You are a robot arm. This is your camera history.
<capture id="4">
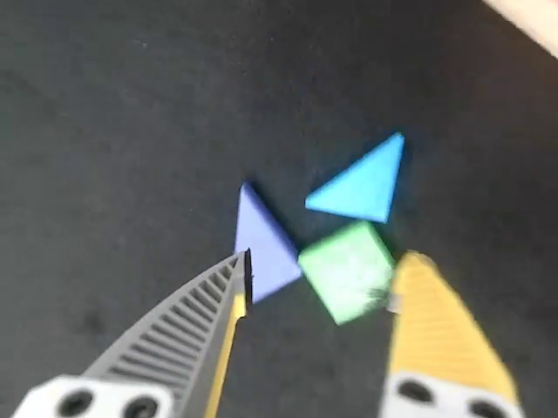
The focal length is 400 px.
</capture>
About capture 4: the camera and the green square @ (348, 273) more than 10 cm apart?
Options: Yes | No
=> Yes
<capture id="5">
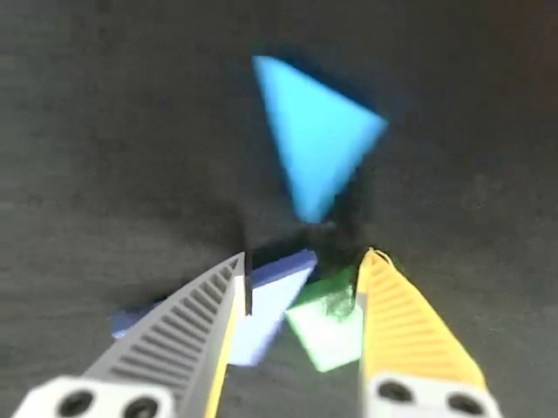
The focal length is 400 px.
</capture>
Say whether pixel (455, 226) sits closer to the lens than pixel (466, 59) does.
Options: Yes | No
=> No
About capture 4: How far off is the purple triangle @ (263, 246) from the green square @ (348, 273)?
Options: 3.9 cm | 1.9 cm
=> 3.9 cm
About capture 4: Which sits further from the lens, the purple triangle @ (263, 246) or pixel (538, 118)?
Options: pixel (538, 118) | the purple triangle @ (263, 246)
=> the purple triangle @ (263, 246)
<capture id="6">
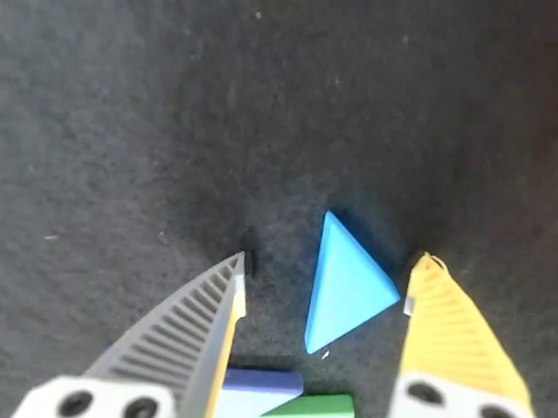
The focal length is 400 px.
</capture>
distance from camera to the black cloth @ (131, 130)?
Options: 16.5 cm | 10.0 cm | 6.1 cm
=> 10.0 cm
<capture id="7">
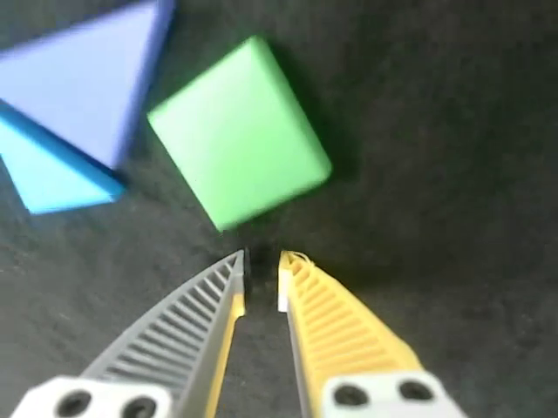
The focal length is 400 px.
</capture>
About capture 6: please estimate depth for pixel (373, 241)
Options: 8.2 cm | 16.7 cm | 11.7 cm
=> 11.7 cm
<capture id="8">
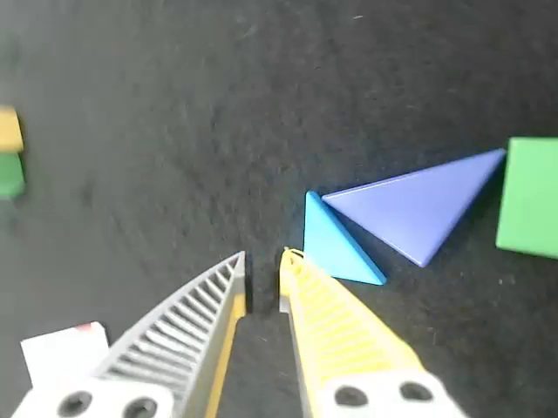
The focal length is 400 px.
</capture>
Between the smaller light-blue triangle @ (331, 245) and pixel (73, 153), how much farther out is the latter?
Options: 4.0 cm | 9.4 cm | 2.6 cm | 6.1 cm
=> 9.4 cm
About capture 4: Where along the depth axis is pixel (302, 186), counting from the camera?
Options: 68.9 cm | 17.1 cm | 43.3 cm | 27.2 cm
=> 17.1 cm
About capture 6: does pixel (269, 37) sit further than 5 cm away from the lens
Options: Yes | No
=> Yes
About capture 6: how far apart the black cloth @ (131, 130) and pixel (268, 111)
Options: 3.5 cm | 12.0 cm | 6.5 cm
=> 3.5 cm
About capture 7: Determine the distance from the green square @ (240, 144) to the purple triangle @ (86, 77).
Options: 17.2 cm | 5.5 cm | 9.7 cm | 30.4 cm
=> 5.5 cm
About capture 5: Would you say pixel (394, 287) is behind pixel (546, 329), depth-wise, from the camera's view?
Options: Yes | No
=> No
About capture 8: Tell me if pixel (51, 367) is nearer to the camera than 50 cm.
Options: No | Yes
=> Yes
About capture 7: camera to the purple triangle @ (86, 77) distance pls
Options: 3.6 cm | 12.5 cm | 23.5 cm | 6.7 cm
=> 12.5 cm
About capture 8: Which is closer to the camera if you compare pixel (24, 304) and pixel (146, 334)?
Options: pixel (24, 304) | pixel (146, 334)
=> pixel (146, 334)
